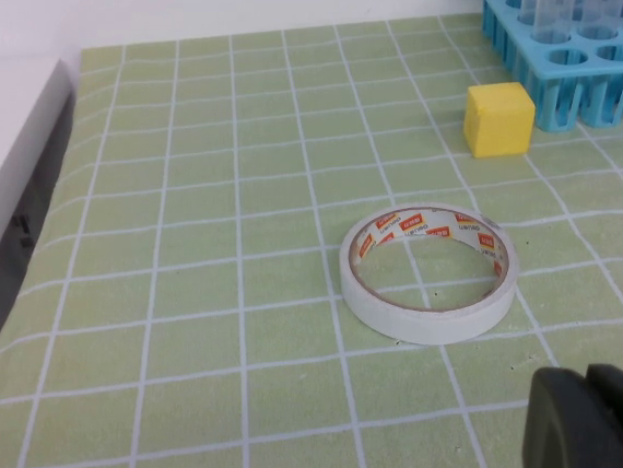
Is point (242, 457) further back in the scene than the tape roll at pixel (427, 273)?
a: No
b: Yes
a
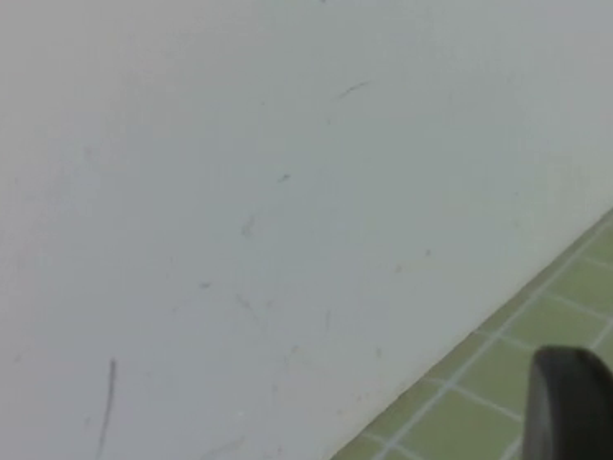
Is point (549, 299) further back in the scene than point (135, 171)?
a: No
b: Yes
b
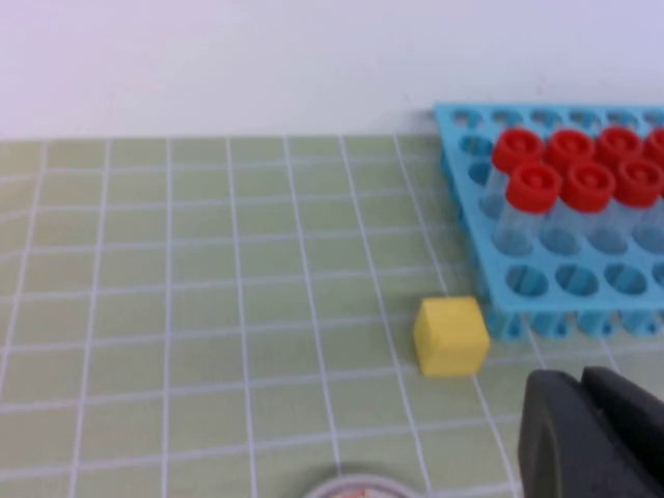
Is the yellow cube at pixel (451, 334) further back in the scene than point (133, 240)?
a: No
b: Yes
a
